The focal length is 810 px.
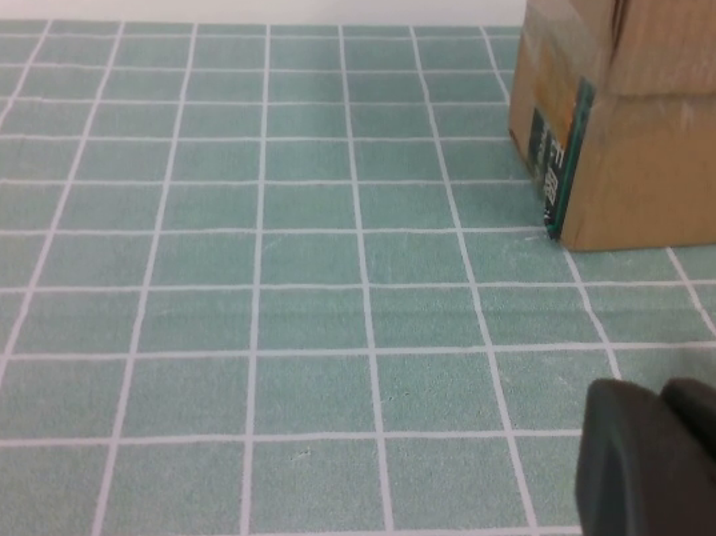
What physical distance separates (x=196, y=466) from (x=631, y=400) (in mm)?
214

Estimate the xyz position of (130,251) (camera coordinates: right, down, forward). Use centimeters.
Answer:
(-10.6, -0.8, 37.7)

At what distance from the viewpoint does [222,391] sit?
0.314 metres

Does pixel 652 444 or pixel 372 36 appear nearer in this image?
pixel 652 444

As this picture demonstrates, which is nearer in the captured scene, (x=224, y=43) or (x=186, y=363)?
(x=186, y=363)

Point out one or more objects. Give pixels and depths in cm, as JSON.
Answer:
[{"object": "cardboard box", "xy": [647, 98], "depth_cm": 33.1}]

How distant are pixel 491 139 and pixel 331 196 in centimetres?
10.7

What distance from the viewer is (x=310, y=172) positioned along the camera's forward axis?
43.1cm

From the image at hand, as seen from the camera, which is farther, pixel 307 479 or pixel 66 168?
pixel 66 168

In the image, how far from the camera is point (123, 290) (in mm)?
357

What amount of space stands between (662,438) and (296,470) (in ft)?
0.695

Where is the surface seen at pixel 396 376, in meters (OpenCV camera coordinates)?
(0.015, 0.044, 0.323)

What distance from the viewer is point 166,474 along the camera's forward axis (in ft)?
0.936

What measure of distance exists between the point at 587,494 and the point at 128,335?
0.843 ft

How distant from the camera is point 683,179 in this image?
0.362 metres

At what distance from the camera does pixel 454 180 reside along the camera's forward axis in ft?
1.408

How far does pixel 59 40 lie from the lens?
0.540m

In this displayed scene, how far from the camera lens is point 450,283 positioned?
0.366 metres
